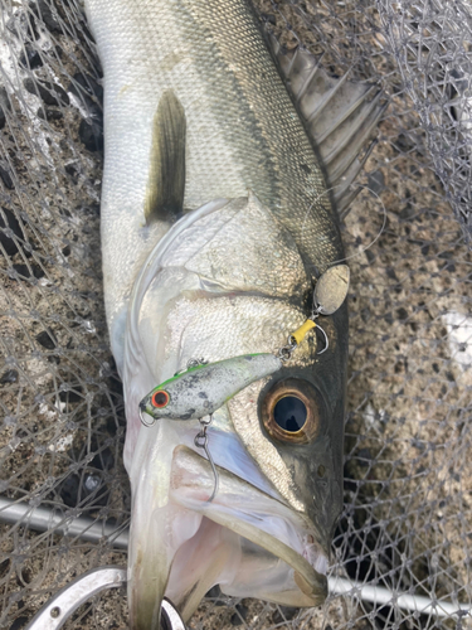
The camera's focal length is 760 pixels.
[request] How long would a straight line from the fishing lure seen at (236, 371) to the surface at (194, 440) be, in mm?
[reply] Approx. 34mm
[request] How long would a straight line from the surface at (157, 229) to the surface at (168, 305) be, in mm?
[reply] Approx. 55mm
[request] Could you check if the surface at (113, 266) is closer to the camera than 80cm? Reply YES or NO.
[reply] YES
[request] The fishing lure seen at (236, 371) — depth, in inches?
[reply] Approx. 12.5in
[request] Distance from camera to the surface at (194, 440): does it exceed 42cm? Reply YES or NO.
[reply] NO
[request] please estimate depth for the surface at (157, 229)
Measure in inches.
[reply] Approx. 15.2in
